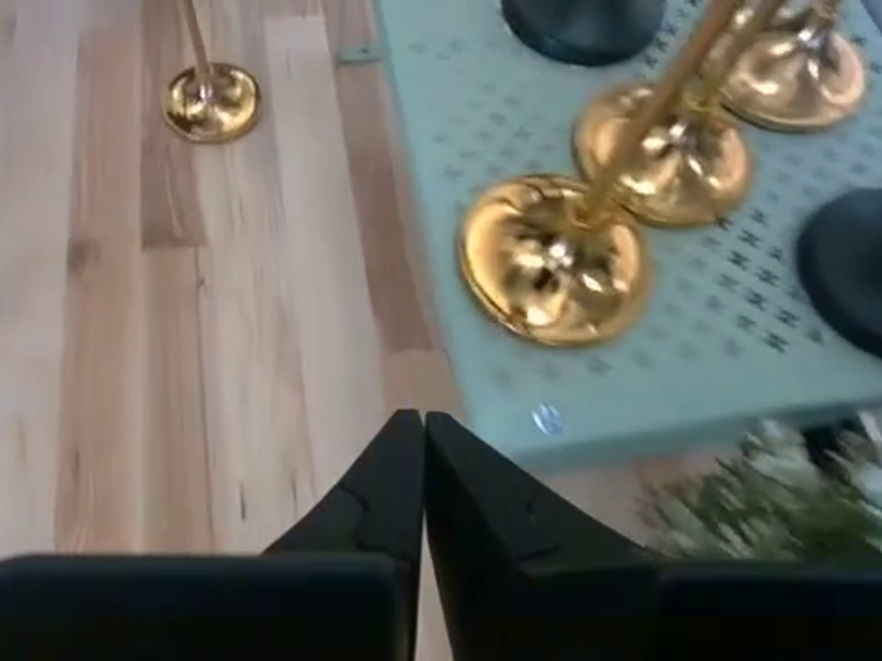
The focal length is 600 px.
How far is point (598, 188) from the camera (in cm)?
18.2
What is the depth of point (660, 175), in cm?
20.6
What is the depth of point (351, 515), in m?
0.066
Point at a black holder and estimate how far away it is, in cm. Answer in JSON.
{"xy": [592, 33], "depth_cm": 23.6}
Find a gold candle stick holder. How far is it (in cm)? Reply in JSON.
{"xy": [686, 180], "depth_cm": 20.8}
